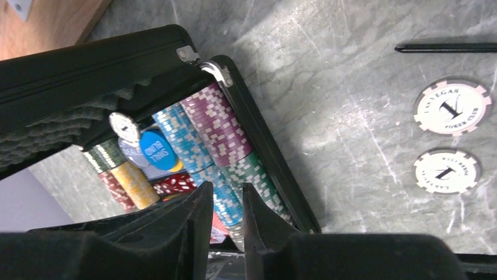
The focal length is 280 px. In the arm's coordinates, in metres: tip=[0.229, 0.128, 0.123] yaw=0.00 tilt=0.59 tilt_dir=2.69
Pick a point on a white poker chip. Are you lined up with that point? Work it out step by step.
White poker chip: at (453, 103)
Spot straight below the gripper: (302, 103)
Error right in the picture ~ 0.097 m
Error up in the picture ~ 0.025 m
Picture right, in the arm's axes = (cos(yaw), sin(yaw)) = (cos(0.00), sin(0.00)) = (1.000, 0.000)
Picture up, in the arm's axes = (-sin(yaw), cos(yaw)) = (0.000, 1.000)
Move = error right * picture right + error up * picture up = 0.097 * (1.000, 0.000) + 0.025 * (0.000, 1.000) = (0.097, 0.025) m
New position = tip + move = (0.229, 0.128) + (0.097, 0.025) = (0.326, 0.153) m
Distance to move = sqrt(0.097**2 + 0.025**2) = 0.100 m
Lined up (within 0.02 m)? 0.100 >= 0.02, so no
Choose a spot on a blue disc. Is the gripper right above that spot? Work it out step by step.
Blue disc: at (156, 149)
Spot straight below the gripper: (302, 103)
Error right in the picture ~ -0.139 m
Error up in the picture ~ -0.070 m
Picture right, in the arm's axes = (cos(yaw), sin(yaw)) = (cos(0.00), sin(0.00)) = (1.000, 0.000)
Picture up, in the arm's axes = (-sin(yaw), cos(yaw)) = (0.000, 1.000)
Move = error right * picture right + error up * picture up = -0.139 * (1.000, 0.000) + (-0.070) * (0.000, 1.000) = (-0.139, -0.070) m
New position = tip + move = (0.229, 0.128) + (-0.139, -0.070) = (0.090, 0.058) m
Distance to move = sqrt((-0.139)**2 + (-0.070)**2) = 0.156 m
Lined up (within 0.02 m)? 0.156 >= 0.02, so no
